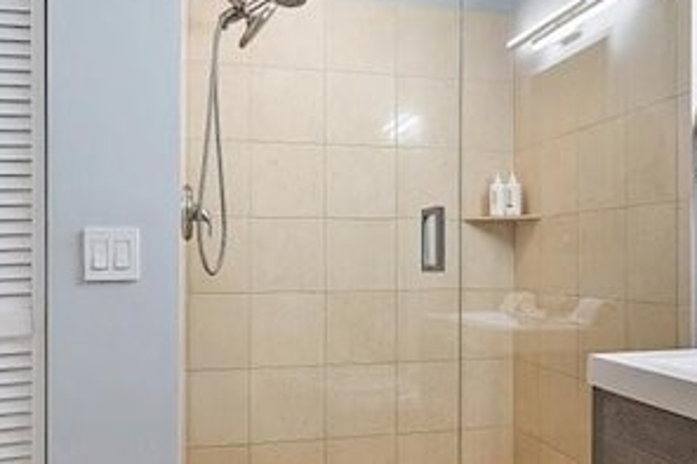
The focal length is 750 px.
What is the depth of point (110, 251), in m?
1.623
